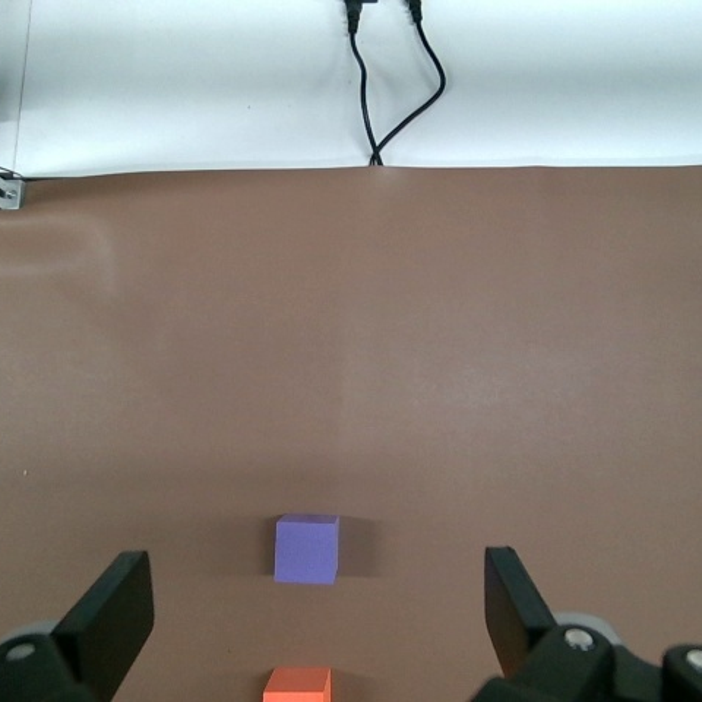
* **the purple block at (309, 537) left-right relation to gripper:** left
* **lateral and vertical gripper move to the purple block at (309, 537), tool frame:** left by 0.033m, down by 0.173m
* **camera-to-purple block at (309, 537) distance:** 0.572m
